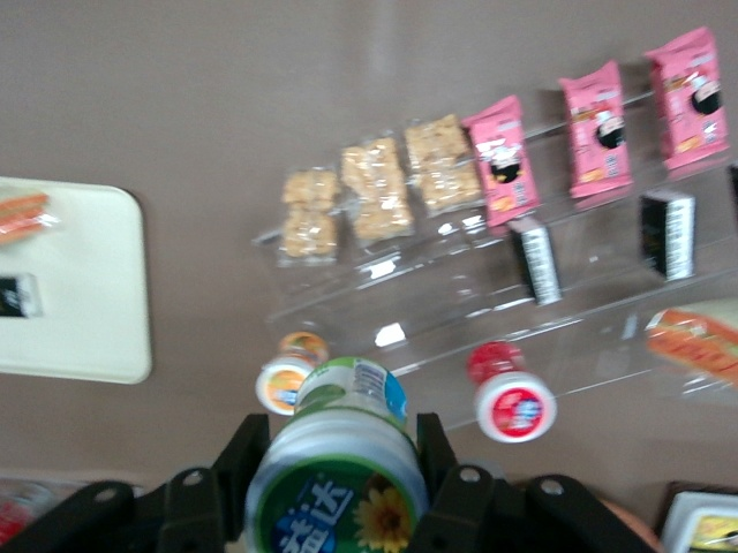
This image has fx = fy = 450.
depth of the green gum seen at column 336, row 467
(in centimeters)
12.2 cm.

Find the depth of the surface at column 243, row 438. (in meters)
0.128 m.

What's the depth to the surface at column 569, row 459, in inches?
24.2 in.

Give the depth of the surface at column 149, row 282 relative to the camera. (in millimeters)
572 mm.

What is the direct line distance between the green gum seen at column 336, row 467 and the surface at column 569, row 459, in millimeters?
602 mm.

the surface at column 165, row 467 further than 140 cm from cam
No.

